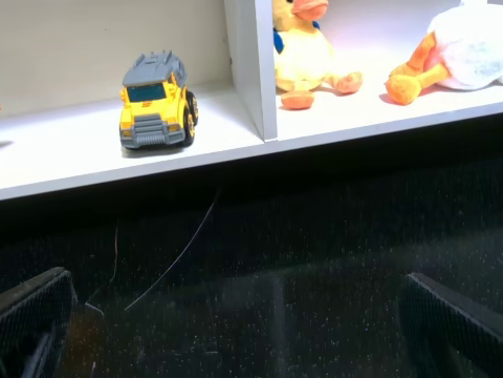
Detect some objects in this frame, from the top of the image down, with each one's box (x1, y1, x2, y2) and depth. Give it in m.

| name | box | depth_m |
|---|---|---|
| yellow duck plush | [272, 0, 363, 109] | 0.336 |
| yellow toy truck | [119, 51, 198, 150] | 0.290 |

